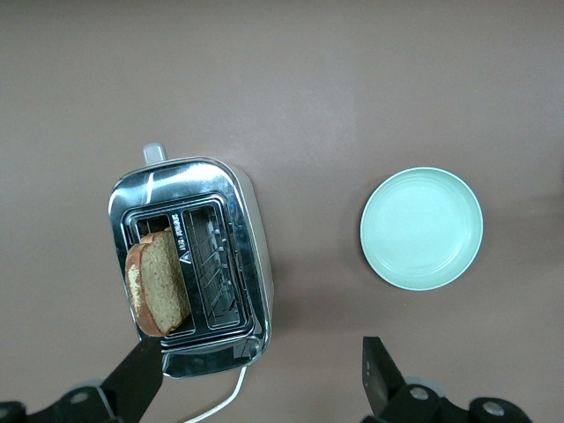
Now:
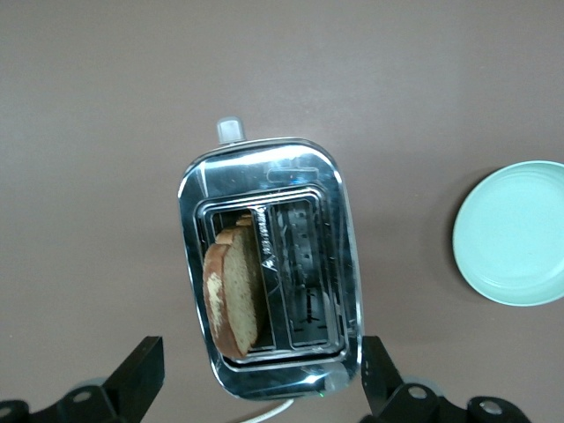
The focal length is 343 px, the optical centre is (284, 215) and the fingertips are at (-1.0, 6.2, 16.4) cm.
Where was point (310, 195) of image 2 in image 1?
[214, 201]
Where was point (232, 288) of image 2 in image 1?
[151, 277]
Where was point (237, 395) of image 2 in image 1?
[168, 374]
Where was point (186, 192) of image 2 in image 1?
[114, 204]
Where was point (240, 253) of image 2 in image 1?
[161, 251]
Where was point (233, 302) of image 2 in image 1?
[153, 289]
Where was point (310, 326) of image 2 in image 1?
[230, 312]
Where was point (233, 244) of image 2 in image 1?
[153, 243]
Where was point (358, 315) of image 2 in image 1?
[261, 296]
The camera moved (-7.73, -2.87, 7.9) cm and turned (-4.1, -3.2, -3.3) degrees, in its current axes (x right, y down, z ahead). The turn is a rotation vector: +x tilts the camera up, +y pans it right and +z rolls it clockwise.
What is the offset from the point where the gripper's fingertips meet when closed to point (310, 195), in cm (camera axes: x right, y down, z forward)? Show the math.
Match in image 1: (214, 201)
Lens distortion: small
With the camera's turn undone = (214, 201) rotated by (4.1, 3.2, 3.3) degrees = (235, 173)
Parallax in x = 235 - 310 = -75 px
Pixels from centre = 235 - 284 = -49 px
Depth = (focal length × move right - pixels from centre × move ahead) / parallax = (343 × (-7.73) - (-49) × 7.9) / (-75) = (-2651.39 - (-387.1)) / (-75) = -2264.29 / (-75) = 30.2 cm
Right of the camera = (x - centre x) × depth / focal length = (310 - 284) × 30.2 / 343 = 2.3 cm
Down from the camera = (y - centre y) × depth / focal length = (195 - 215) × 30.2 / 343 = -1.8 cm
From the fingertips = (right, down, depth) - fingertips = (2.3, -1.8, 30.2) - (-1.0, 6.2, 16.4) = (3.3, -8.0, 13.8) cm
Between the fingers? no
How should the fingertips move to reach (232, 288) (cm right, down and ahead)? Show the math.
Match in image 1: (151, 277)
Lens distortion: small
With the camera's turn undone = (151, 277) rotated by (4.1, 3.2, 3.3) degrees = (171, 244)
Parallax in x = 171 - 232 = -61 px
Pixels from centre = 171 - 284 = -113 px
Depth = (focal length × move right - pixels from centre × move ahead) / parallax = (343 × (-7.73) - (-113) × 7.9) / (-61) = (-2651.39 - (-892.7)) / (-61) = -1758.69 / (-61) = 28.8 cm
Right of the camera = (x - centre x) × depth / focal length = (232 - 284) × 28.8 / 343 = -4.4 cm
Down from the camera = (y - centre y) × depth / focal length = (288 - 215) × 28.8 / 343 = 6.1 cm
From the fingertips = (right, down, depth) - fingertips = (-4.4, 6.1, 28.8) - (-1.0, 6.2, 16.4) = (-3.4, -0.1, 12.4) cm
Between the fingers? no
